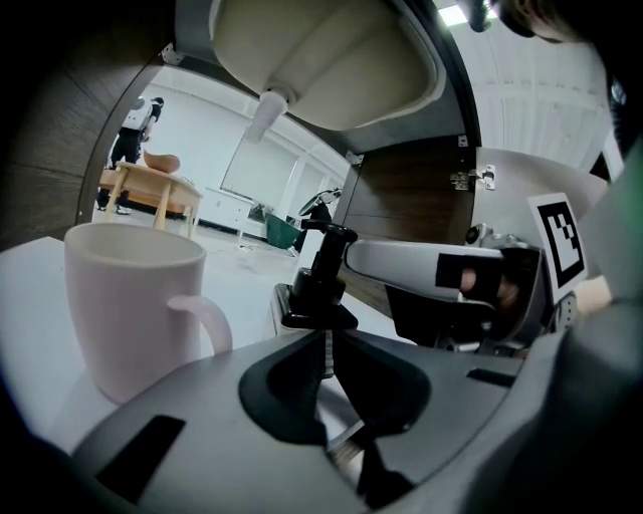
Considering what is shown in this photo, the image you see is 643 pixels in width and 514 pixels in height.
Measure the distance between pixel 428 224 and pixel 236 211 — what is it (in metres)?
3.223

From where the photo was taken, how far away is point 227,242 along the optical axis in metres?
1.856

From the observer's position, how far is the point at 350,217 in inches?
20.67

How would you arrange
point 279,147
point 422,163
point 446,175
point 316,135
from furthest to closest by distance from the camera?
point 279,147 > point 316,135 > point 422,163 > point 446,175

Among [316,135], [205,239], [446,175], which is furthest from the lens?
[205,239]

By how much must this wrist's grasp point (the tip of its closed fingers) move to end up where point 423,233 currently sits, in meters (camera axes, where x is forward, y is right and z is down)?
(0.223, 0.237, -0.110)

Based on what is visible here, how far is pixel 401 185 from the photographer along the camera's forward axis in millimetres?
395

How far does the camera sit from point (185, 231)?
156.3 cm

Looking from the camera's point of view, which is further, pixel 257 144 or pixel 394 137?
pixel 257 144

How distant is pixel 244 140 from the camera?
9.303 ft

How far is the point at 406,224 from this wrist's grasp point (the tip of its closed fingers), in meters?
0.362

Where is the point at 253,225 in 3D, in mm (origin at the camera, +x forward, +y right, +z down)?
(3427, -1672, -744)

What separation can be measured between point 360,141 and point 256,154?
12.418 feet

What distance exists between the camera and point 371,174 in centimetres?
48.8

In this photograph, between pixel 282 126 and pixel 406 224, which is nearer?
pixel 406 224

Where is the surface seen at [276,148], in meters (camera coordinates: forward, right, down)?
(3.349, -1.200, -2.796)

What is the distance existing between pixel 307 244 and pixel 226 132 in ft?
11.215

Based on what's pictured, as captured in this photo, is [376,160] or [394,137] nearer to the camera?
[394,137]

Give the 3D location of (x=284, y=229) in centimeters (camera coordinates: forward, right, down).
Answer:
(324.4, -84.4, -59.0)

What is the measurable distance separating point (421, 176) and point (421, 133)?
150 mm

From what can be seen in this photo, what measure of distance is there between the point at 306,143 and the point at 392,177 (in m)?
4.119

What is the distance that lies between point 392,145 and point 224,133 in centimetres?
397.0

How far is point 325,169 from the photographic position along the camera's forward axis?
421.3 centimetres

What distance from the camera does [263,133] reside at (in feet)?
9.901

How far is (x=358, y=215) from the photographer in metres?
0.500

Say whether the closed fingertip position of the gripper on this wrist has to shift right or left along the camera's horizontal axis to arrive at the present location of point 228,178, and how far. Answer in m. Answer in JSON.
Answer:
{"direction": "left", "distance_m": 2.168}
